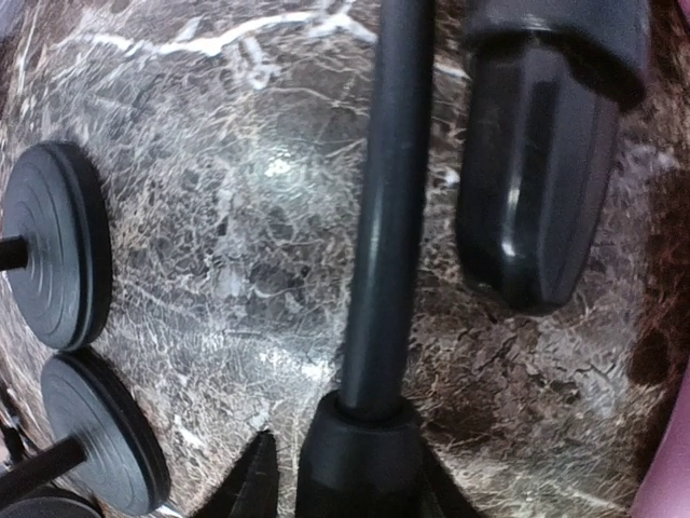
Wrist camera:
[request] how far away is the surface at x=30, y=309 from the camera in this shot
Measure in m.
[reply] 0.152 meters
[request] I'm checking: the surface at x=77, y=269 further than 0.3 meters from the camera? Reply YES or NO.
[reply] NO
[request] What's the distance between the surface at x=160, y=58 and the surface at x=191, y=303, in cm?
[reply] 9.7 centimeters
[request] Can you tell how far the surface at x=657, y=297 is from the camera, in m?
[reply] 0.074 meters
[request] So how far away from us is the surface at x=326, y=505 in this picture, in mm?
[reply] 61 millimeters
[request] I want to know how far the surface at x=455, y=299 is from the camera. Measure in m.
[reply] 0.095 meters
